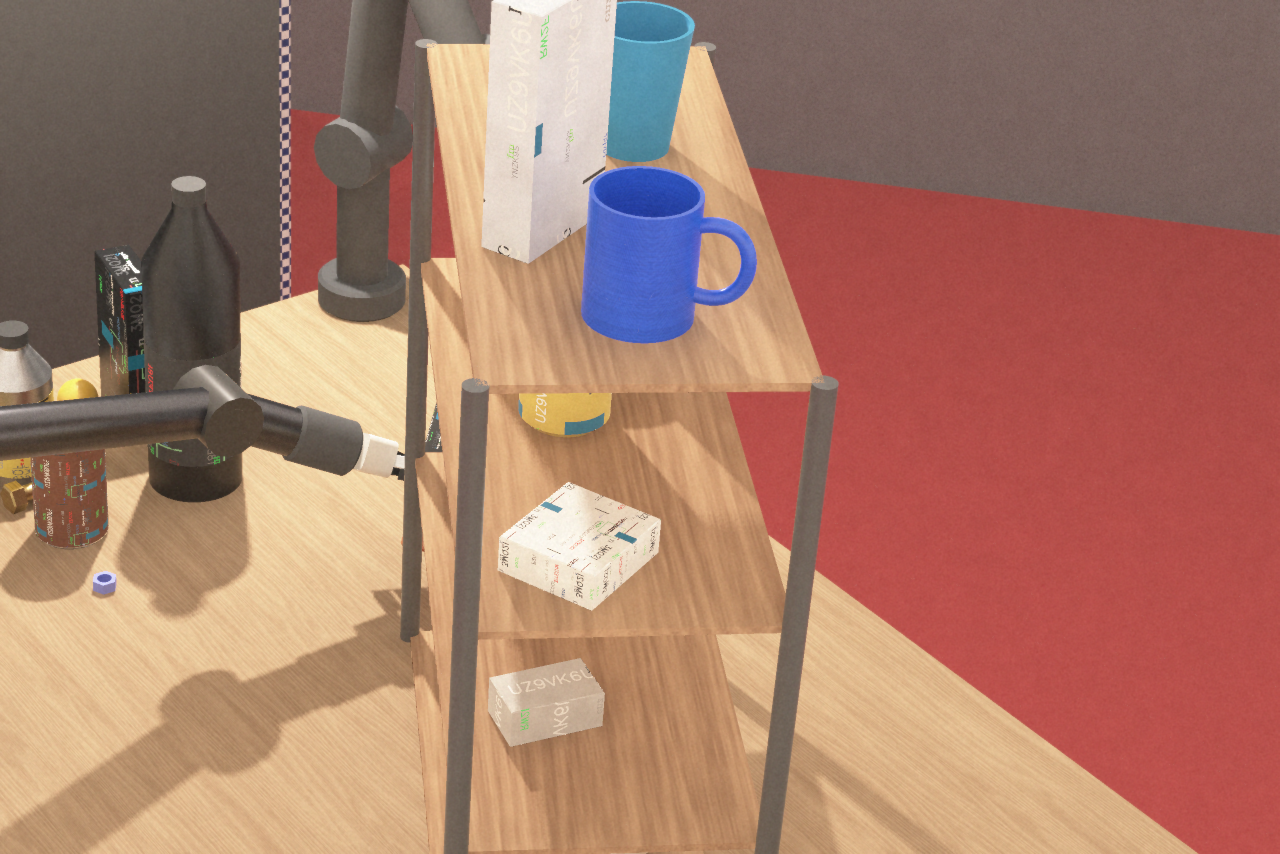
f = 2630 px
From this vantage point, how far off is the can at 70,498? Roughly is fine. ~2.4 m
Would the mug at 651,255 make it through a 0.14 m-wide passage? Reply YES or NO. YES
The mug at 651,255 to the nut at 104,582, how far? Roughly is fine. ~0.9 m
